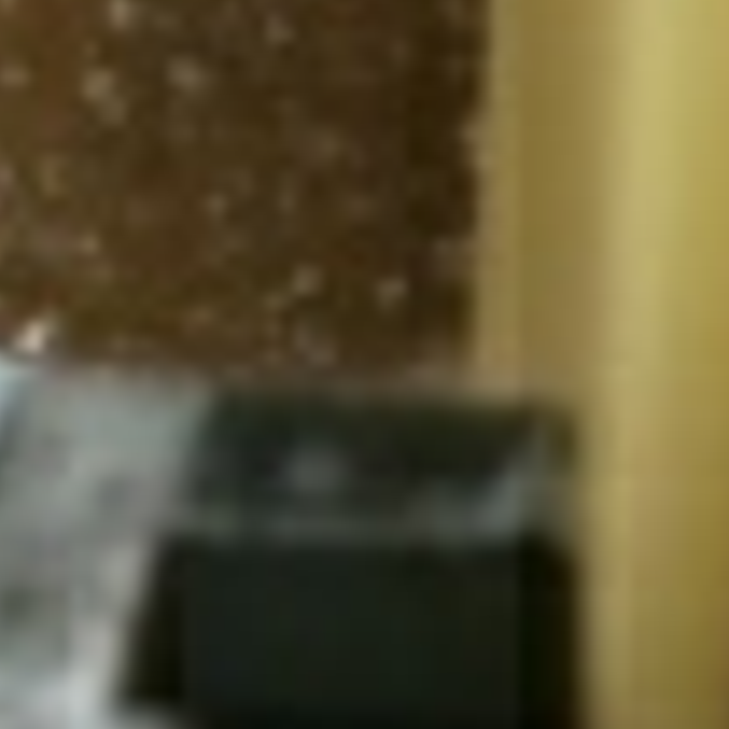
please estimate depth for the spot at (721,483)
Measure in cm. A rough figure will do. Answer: About 6 cm.
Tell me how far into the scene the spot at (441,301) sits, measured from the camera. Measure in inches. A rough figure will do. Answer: Roughly 5 in.
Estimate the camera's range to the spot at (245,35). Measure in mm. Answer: It's roughly 130 mm from the lens.
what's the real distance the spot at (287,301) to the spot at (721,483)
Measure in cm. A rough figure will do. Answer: roughly 8 cm
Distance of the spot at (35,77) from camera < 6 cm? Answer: Nope.
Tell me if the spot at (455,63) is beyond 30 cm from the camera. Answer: Nope.
